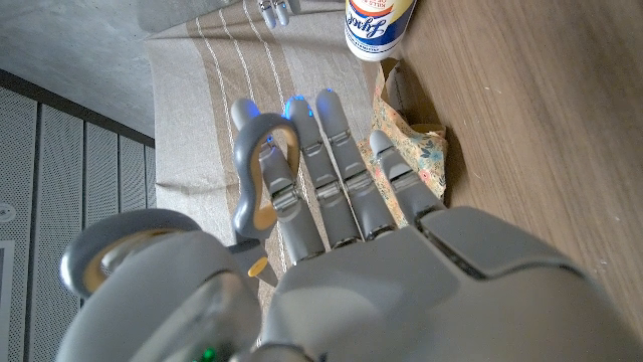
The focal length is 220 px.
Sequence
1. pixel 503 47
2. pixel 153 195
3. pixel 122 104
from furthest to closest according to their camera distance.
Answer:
pixel 153 195, pixel 122 104, pixel 503 47

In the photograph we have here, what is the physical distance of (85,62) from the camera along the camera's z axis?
1062 millimetres

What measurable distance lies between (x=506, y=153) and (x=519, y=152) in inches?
0.64

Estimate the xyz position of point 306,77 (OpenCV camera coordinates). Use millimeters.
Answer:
(-35, -368, 828)

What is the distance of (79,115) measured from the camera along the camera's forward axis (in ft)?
4.230

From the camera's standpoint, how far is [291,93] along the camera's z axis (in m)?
0.831

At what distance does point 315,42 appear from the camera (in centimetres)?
86.6

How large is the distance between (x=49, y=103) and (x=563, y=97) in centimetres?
188.2

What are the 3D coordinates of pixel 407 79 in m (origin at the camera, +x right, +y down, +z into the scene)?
(0.178, -0.191, 0.438)

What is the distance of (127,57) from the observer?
3.542 feet

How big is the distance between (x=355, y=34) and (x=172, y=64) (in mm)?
892

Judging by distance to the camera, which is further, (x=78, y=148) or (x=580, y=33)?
(x=78, y=148)

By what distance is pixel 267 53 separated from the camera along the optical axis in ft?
2.827

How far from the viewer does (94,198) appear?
1.287m

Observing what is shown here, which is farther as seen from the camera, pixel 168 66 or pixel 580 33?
pixel 168 66

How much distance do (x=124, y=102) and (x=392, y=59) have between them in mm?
1603

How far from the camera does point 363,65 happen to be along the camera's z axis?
785 millimetres

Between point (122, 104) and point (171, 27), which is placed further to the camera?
point (122, 104)

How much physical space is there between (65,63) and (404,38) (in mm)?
1500

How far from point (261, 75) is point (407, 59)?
60.5 centimetres

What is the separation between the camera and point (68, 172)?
1.191 meters

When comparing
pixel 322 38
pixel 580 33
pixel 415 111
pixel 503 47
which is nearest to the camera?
pixel 580 33

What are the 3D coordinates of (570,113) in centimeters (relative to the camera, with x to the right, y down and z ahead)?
(18.5, -4.9, 16.4)
